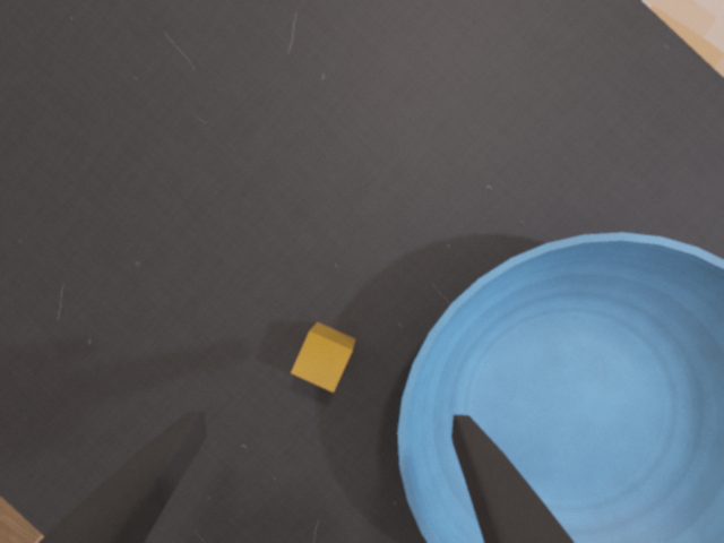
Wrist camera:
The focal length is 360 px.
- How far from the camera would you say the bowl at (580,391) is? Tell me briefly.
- The bowl at (580,391) has a depth from the camera of 17.1 centimeters.
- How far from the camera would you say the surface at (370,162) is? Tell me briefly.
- The surface at (370,162) has a depth from the camera of 17.4 centimeters.
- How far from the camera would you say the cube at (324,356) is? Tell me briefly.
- The cube at (324,356) has a depth from the camera of 15.9 centimeters.
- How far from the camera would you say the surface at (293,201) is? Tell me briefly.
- The surface at (293,201) has a depth from the camera of 17.7 centimeters.
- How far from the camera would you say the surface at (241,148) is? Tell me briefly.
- The surface at (241,148) has a depth from the camera of 17.6 centimeters.
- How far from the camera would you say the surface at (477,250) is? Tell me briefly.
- The surface at (477,250) has a depth from the camera of 17.4 centimeters.
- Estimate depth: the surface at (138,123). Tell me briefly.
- The surface at (138,123) appears at a camera distance of 17.8 centimeters.
